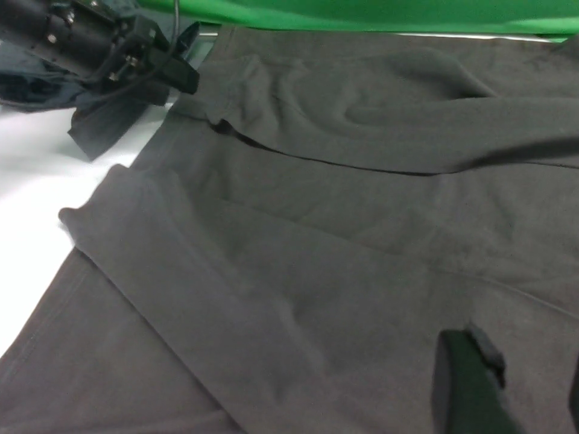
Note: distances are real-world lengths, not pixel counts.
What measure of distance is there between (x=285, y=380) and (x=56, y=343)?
194 millimetres

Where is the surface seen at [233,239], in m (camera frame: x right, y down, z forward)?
(-0.047, 0.019, 0.462)

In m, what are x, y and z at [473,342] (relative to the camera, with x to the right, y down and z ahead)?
(0.037, 0.026, 0.110)

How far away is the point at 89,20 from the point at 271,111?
0.179 metres

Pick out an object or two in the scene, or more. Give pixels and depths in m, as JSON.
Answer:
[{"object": "fabric", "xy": [347, 241], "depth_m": 0.437}]

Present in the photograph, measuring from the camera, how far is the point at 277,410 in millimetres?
368

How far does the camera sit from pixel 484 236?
414 millimetres

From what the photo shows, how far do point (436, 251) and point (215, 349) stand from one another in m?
0.181

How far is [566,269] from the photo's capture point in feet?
1.259

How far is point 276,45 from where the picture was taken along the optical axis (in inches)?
24.29

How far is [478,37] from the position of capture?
21.72 inches

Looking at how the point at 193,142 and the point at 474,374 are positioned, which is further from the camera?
the point at 193,142

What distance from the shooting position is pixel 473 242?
1.352 ft

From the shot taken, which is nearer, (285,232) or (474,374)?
(474,374)

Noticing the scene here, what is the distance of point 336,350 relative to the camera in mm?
384

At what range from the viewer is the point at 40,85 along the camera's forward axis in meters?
0.647

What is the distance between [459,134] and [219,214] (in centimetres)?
21.9

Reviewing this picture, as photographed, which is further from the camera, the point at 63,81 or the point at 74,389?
the point at 63,81
